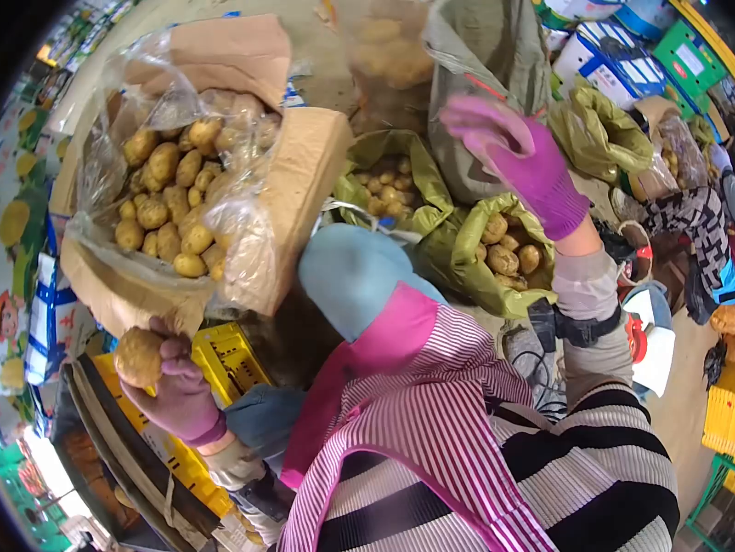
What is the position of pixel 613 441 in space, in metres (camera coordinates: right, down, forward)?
(0.179, 0.118, 0.119)

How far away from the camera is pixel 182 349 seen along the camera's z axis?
0.870 feet

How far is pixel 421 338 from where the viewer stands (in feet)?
1.23

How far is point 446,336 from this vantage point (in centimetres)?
38.8

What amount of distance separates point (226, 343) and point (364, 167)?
66.8cm

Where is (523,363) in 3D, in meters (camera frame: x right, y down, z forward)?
(0.494, 0.271, 0.766)

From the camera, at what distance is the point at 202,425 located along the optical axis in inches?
10.40

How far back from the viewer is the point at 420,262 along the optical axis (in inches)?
28.75

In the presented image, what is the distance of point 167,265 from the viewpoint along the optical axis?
1.532 ft

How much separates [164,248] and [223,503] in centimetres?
53.0

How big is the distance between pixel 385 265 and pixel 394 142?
0.39 meters

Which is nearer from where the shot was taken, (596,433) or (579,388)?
(596,433)

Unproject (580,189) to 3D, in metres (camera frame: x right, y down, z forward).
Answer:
(0.774, -0.338, 0.787)

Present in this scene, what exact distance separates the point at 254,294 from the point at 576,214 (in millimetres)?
356

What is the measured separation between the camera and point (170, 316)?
0.30 meters

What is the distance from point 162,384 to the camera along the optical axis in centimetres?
26.1

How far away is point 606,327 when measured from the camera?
8.65 inches

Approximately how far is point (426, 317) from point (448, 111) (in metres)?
0.26

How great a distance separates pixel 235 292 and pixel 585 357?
42.6cm
